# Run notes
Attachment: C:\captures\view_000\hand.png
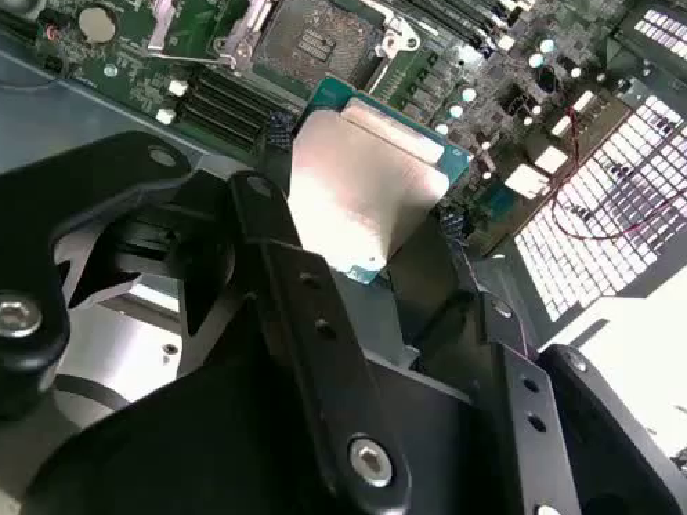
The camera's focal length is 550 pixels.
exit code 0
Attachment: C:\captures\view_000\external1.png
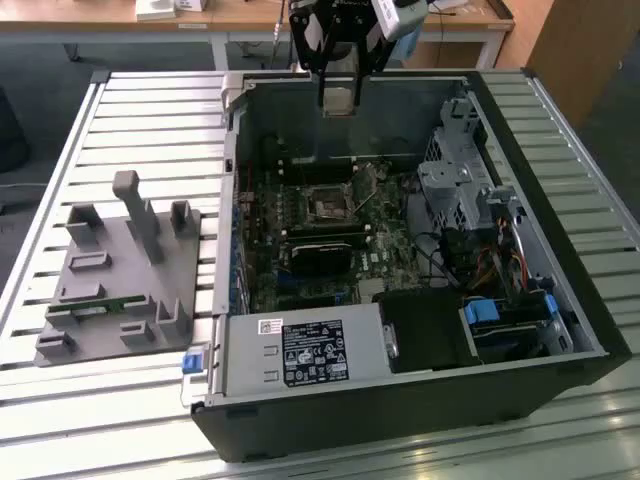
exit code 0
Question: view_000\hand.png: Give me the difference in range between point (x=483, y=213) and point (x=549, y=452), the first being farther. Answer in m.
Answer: 0.297 meters

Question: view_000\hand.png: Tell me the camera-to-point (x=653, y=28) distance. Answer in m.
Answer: 0.281 meters

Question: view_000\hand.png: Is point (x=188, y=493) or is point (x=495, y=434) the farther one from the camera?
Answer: point (x=495, y=434)

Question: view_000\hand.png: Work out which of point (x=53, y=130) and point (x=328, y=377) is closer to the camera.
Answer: point (x=328, y=377)

